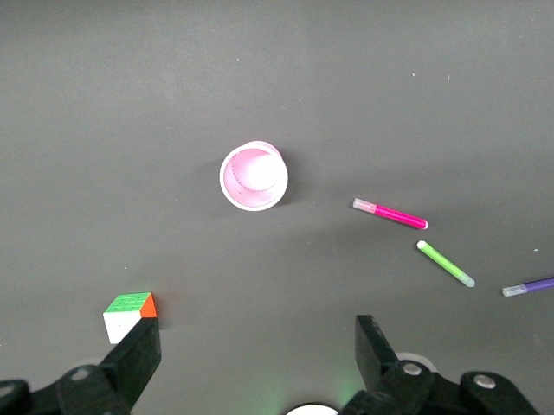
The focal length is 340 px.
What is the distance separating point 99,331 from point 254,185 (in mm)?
406

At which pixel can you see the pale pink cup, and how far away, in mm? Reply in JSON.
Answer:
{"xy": [254, 175], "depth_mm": 542}

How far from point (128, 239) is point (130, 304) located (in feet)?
0.363

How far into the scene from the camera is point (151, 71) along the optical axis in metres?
0.497

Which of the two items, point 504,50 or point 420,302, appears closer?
point 504,50

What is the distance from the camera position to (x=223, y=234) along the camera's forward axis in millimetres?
572

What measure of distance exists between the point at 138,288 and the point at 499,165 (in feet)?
2.135

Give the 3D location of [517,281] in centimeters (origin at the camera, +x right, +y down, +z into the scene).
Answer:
(43.0, 12.7, 60.2)

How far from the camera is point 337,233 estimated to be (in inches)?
22.55

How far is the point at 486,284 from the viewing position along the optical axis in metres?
0.603

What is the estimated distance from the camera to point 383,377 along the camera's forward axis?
0.342 ft

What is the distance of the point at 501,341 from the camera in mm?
638

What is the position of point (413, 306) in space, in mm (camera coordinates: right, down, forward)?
(246, 176, 615)

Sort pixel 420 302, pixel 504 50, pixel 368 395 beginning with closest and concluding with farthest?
pixel 368 395
pixel 504 50
pixel 420 302

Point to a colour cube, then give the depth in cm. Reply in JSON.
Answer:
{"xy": [130, 313], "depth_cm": 54.7}

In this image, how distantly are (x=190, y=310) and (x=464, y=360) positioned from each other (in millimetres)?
536

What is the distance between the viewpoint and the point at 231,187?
0.486 m

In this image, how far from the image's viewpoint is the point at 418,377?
0.329 feet

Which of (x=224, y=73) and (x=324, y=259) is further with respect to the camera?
(x=324, y=259)
